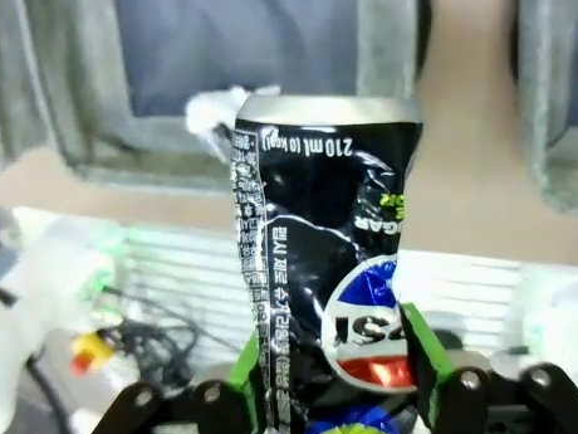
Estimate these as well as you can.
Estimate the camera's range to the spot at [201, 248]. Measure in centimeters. Estimated at 66.5 cm.
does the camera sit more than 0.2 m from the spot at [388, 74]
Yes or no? Yes
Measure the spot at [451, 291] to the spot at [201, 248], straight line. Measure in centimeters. Estimated: 35.8 cm.
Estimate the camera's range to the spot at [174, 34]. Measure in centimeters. That's 35.0 cm.
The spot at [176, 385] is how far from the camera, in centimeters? Estimated at 85.6 cm.
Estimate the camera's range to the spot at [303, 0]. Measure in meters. Looks like 0.309 m.
